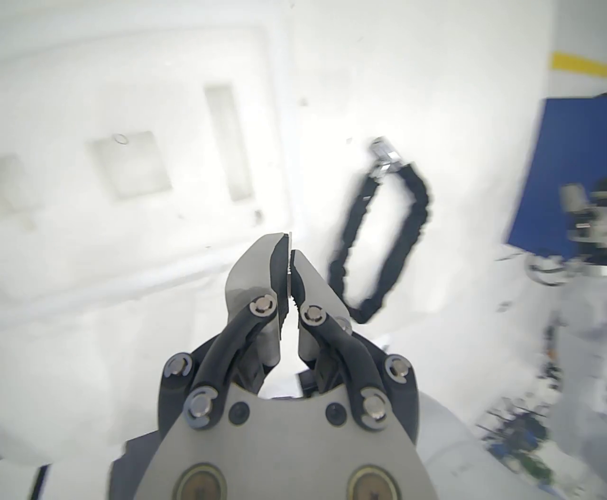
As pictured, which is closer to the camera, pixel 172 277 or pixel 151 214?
pixel 151 214

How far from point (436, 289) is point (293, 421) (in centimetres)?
49.9

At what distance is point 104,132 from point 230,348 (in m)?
0.180

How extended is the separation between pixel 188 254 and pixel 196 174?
0.072 m

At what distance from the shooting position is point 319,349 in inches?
3.26

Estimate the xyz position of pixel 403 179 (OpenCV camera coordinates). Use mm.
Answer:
(152, -101, 299)

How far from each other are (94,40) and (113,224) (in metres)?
0.124

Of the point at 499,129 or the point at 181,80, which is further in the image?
the point at 499,129

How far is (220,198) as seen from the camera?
0.664ft

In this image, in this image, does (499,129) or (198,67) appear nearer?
(198,67)

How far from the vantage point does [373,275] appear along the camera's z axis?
1.207ft

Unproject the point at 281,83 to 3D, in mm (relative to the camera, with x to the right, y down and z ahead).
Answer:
(-7, -140, 180)

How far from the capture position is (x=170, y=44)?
0.475 ft

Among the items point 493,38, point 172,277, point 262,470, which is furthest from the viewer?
point 493,38

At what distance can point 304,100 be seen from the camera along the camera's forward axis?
0.225m

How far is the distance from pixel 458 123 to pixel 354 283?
27.6 cm

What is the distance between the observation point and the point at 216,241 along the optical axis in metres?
0.215

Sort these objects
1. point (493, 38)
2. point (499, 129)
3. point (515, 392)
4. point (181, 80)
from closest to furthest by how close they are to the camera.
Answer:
point (181, 80)
point (493, 38)
point (499, 129)
point (515, 392)

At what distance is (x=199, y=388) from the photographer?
6.2cm

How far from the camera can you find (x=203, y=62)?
157 millimetres

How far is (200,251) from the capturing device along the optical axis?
21.3 centimetres

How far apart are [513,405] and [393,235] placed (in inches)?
220.10

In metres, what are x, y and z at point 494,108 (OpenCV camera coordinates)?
(0.316, -0.225, 0.323)
